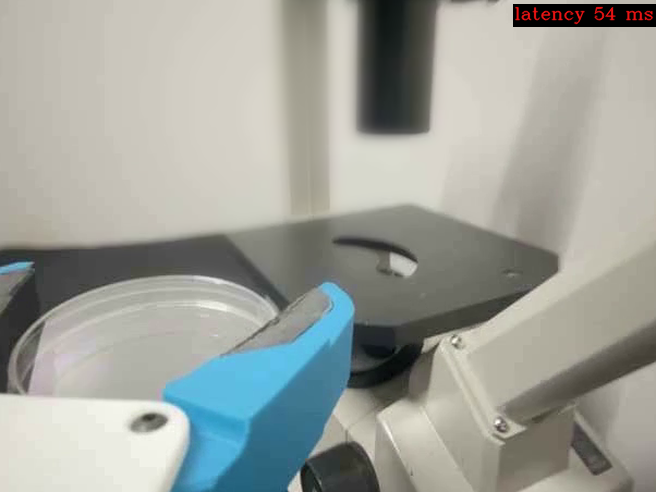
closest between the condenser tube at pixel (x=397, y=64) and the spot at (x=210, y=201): the condenser tube at pixel (x=397, y=64)
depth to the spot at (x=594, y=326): 173 millimetres
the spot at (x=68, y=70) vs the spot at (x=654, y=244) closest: the spot at (x=654, y=244)
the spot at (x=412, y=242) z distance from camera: 355 millimetres
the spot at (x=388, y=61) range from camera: 273 millimetres
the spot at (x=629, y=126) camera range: 339 millimetres
